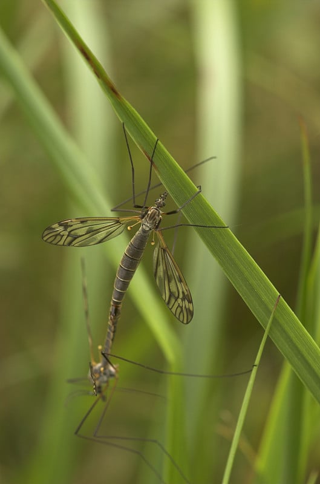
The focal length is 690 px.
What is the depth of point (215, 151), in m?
0.13
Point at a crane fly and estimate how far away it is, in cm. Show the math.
Location: (133, 251)
Edges: (86, 217), (193, 308)
Size in pixels = √((193 − 86)² + (308 − 217)²) = 140 px
True size ≈ 2.1 cm
Depth = focal length × true size / size in pixels = 690 × 2.1 / 140 = 10.3 cm
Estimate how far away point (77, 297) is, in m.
0.12
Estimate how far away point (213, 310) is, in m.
0.12
